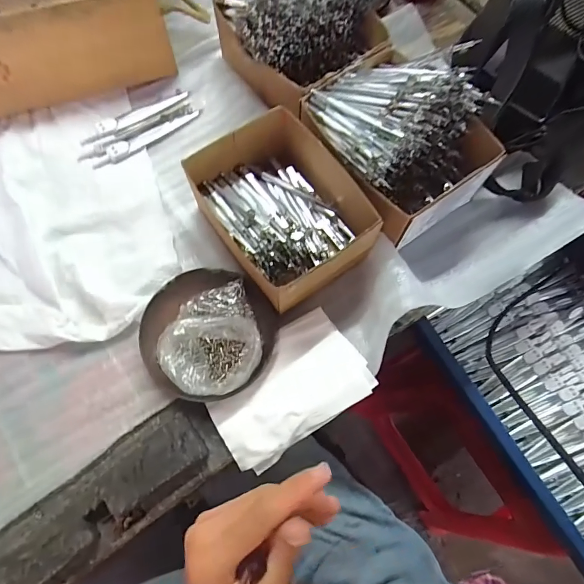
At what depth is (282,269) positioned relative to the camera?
1.266 ft

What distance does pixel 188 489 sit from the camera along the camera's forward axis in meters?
0.334

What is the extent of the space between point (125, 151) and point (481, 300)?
1.536 ft

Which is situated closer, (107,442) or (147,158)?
(107,442)

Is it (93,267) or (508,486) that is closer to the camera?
(93,267)

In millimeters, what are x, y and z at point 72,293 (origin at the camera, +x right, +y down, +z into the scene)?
(-204, 1, 377)

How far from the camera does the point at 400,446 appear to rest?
77.2 centimetres

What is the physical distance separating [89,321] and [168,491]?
0.164 metres

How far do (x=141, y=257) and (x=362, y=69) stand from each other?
27.9cm

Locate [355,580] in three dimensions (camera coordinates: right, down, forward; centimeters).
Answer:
(5.8, 26.0, 36.6)

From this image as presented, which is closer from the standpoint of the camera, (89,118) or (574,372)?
(89,118)

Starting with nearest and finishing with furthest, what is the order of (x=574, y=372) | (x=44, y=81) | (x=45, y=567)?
(x=45, y=567) < (x=44, y=81) < (x=574, y=372)

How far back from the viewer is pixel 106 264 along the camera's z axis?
38.6cm

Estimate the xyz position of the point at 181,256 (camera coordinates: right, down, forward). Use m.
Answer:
(-0.108, -0.034, 0.397)

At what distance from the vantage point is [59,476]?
1.102ft

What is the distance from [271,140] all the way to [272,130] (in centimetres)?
1.2

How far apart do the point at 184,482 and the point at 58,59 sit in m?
0.434

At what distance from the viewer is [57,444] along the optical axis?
344 millimetres

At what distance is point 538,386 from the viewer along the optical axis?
1.628 feet

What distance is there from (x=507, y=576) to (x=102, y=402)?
0.926 meters

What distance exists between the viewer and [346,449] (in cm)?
97.3

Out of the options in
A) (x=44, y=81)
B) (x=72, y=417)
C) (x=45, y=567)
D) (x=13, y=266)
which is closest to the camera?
(x=45, y=567)

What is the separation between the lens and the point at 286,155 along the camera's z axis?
421 millimetres
